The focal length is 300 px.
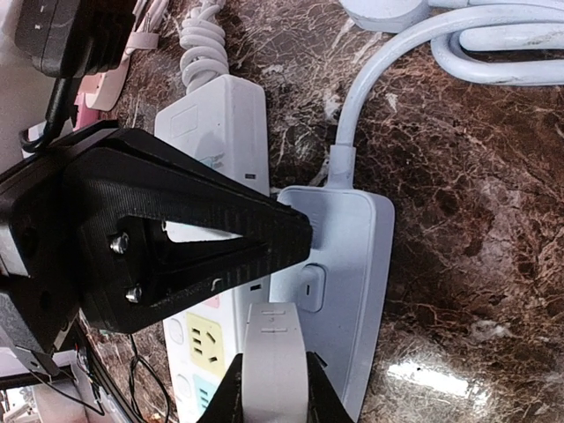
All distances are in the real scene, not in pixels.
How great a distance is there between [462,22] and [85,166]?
0.404 feet

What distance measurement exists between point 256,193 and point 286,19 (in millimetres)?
117

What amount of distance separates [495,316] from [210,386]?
15.1cm

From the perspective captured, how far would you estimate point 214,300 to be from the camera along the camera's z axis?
147 millimetres

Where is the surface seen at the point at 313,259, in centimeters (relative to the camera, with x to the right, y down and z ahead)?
(1.5, 1.8, 11.1)

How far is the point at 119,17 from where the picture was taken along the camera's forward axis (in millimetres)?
74

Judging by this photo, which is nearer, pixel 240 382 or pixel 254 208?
pixel 240 382

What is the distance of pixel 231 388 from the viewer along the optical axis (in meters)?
0.07

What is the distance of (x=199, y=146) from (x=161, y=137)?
0.04 metres

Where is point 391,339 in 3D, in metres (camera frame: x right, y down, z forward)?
(0.051, 0.056, 0.117)

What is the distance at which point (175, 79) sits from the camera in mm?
229

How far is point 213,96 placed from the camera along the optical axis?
144mm

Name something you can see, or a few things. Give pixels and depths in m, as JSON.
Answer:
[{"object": "white plug", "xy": [272, 339], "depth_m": 0.080}]

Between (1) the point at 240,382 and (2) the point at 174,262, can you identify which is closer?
(1) the point at 240,382

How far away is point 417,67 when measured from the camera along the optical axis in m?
0.11

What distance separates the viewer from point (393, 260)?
0.387 feet

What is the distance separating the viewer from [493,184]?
0.298 feet
